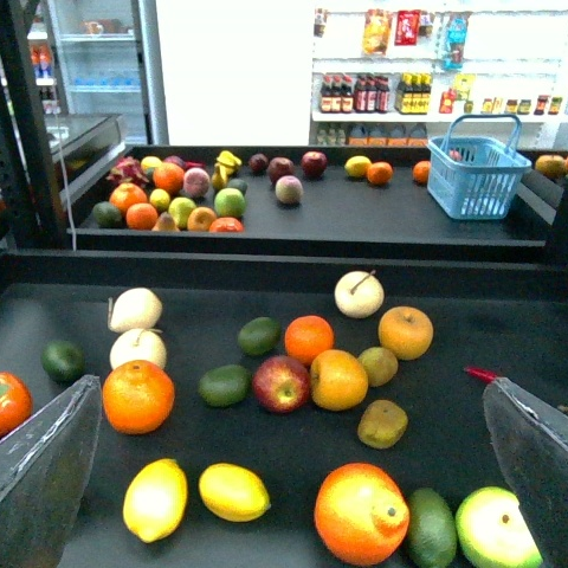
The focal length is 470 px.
Q1. Gripper vs the large orange in the camera picture: move up or move down to point straight at it? Answer in a sentence.
A1. Move down in the image.

Q2. how far in front of the tool tip is the large orange, along the approach
Round it. Tell me briefly.
A2. About 21 centimeters along the axis.

Q3. Left of the end effector or right of it, where's the large orange? Tell me briefly.
A3. Right, no doubt.

